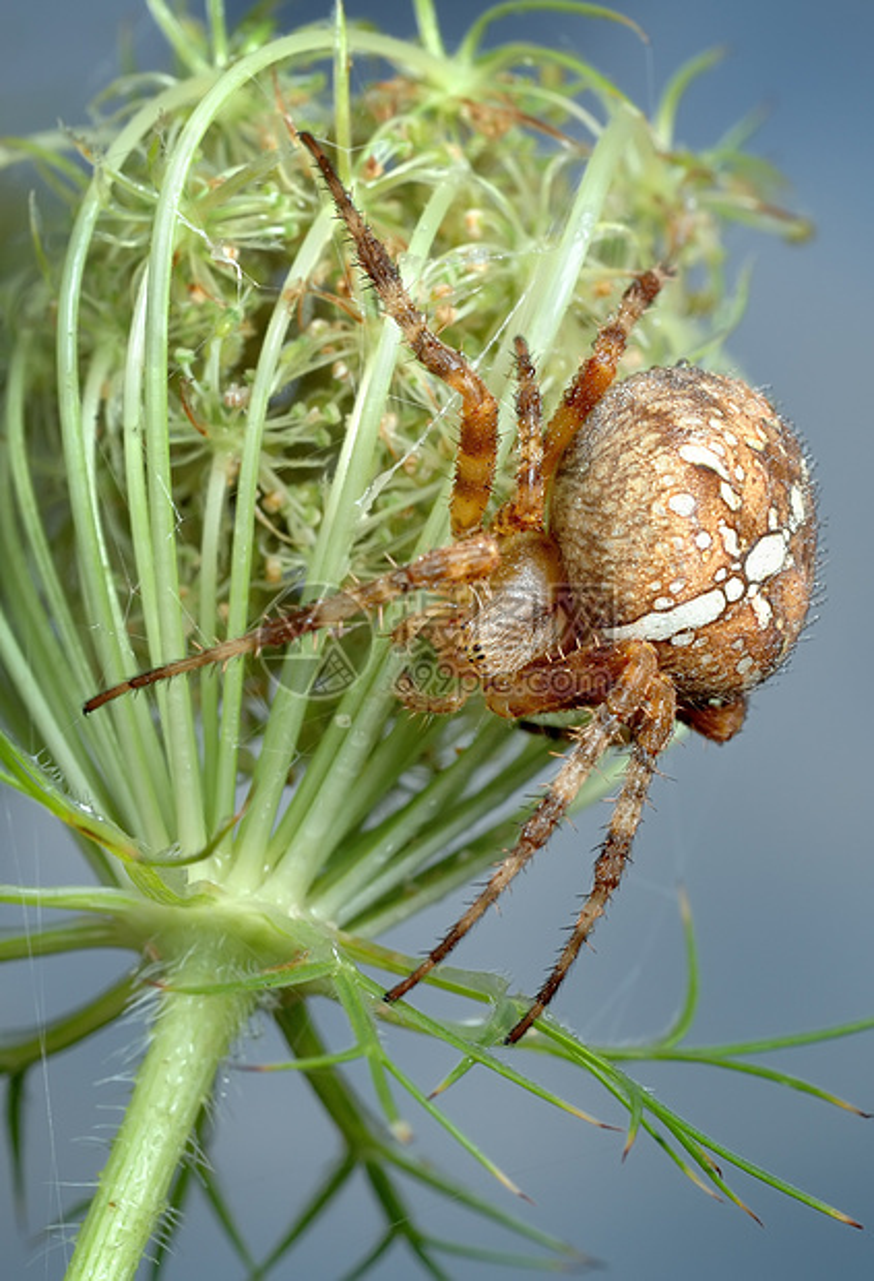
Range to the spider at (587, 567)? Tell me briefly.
The spider at (587, 567) sits about 72 millimeters away.

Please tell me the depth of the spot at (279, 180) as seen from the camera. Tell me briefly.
Its depth is about 70 millimeters.

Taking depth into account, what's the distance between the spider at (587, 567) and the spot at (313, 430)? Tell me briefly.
Approximately 11 millimeters.

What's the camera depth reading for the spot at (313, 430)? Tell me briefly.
70 millimeters, roughly.

